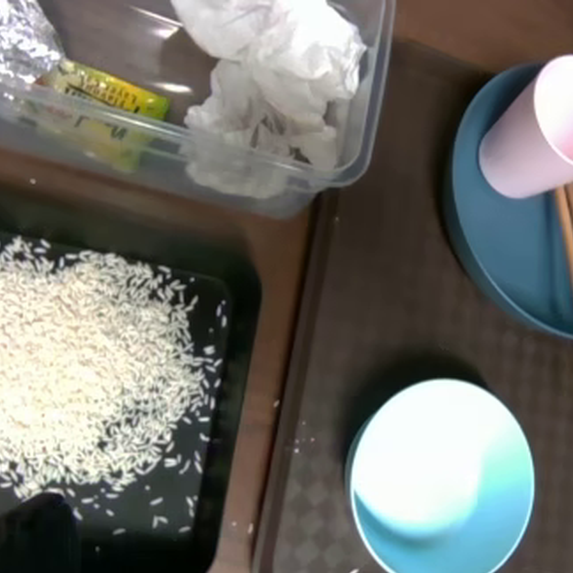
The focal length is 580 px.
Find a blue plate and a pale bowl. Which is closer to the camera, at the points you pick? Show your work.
Blue plate: pixel (513, 257), depth ≈ 42.1 cm
Pale bowl: pixel (443, 485), depth ≈ 37.6 cm
Depths: 37.6 < 42.1
Answer: pale bowl
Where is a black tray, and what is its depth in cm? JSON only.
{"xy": [204, 529], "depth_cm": 32.7}
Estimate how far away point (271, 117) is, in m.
0.328
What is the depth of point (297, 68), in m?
0.328
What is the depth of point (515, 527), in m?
0.344
